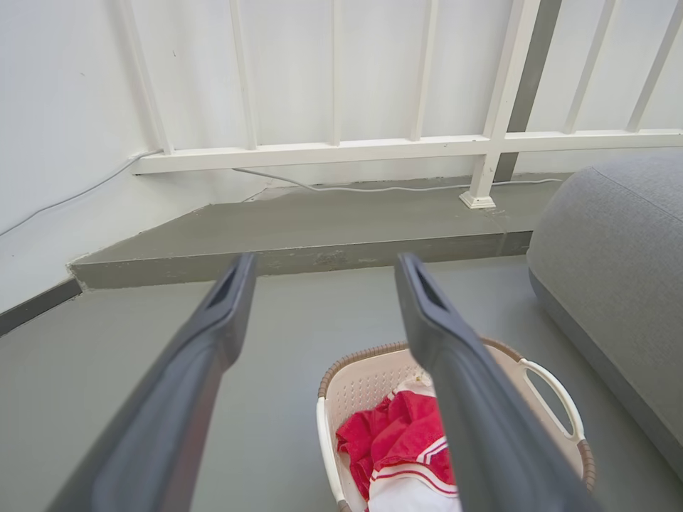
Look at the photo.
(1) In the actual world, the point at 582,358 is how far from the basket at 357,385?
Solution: Straight line: 43.3 cm.
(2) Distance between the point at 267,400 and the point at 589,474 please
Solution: About 42.9 cm, straight-line.
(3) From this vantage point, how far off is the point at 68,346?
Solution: The camera is 64.0 cm from the point at 68,346.
